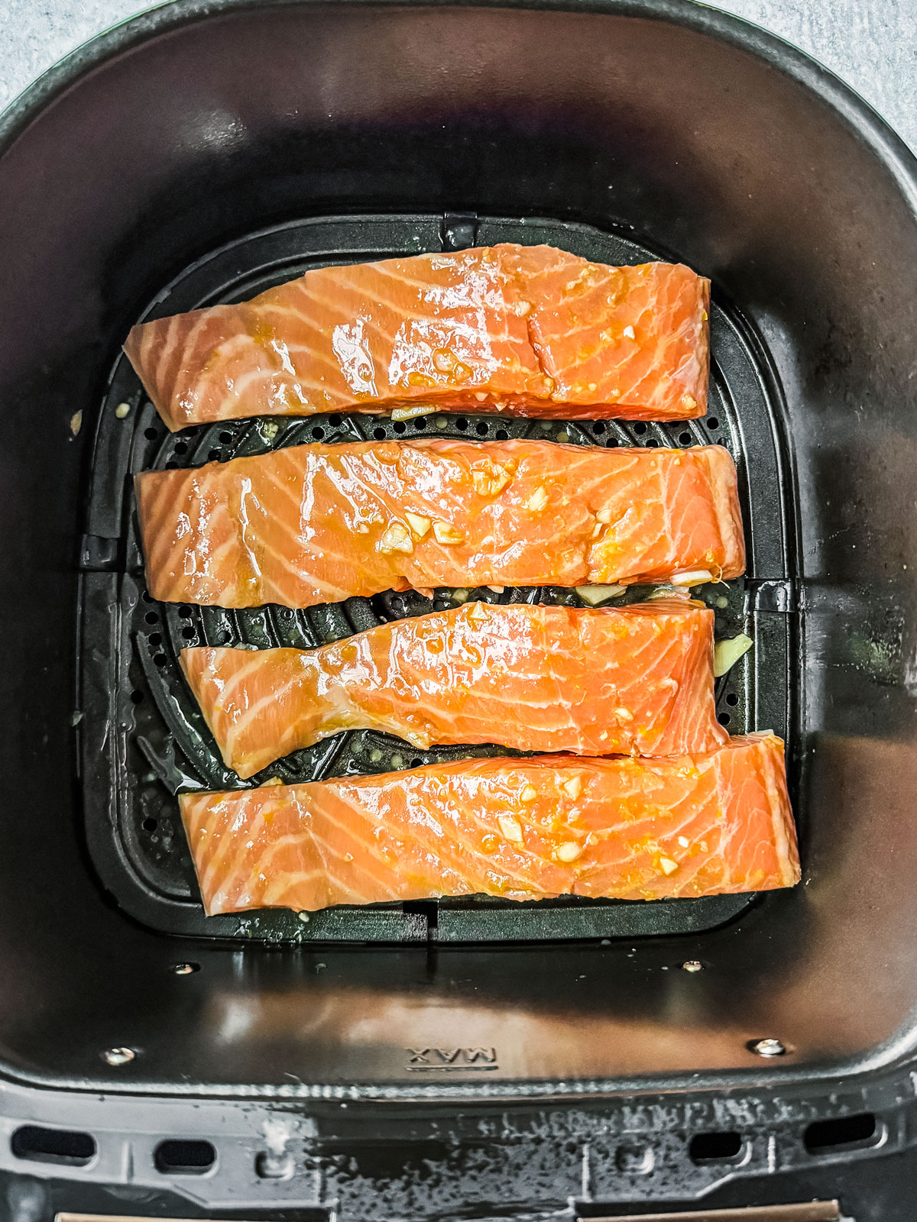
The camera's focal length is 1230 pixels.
So how far away from us is the vent slot on air fryer at [53, 1146] in this picture? A rough figure will do. Answer: It's about 11 inches away.
Determine whether the raw salmon fillet at [503, 831] is positioned at a distance of less than 5 inches from the camera. Answer yes or no. Answer: no
hey which is further back, pixel [177, 765] or pixel [446, 1032] Answer: My answer is pixel [177, 765].
What is the Euclidean distance between the raw salmon fillet at [503, 831] and the vent slot on air fryer at [53, 1146]? A rough figure will do. Answer: Roughly 5 inches.
